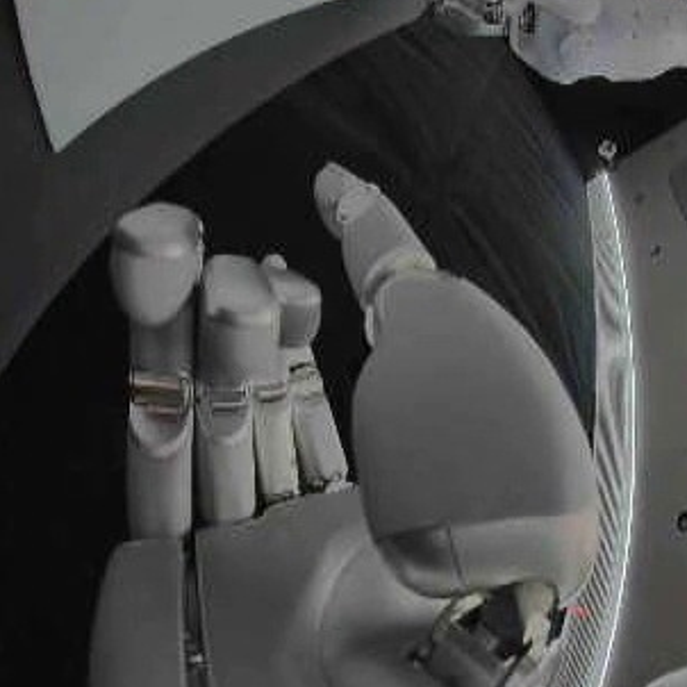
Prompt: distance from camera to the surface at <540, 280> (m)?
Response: It's roughly 1.22 m from the lens.

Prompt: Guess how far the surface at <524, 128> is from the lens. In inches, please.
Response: Estimated at 59 in.

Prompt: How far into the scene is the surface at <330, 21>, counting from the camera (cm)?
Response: Its depth is about 30 cm.

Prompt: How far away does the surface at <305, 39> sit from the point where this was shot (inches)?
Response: Around 12 in.

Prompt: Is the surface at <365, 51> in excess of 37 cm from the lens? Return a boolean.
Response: True

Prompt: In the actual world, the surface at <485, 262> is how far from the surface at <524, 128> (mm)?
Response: That's roughly 1121 mm.

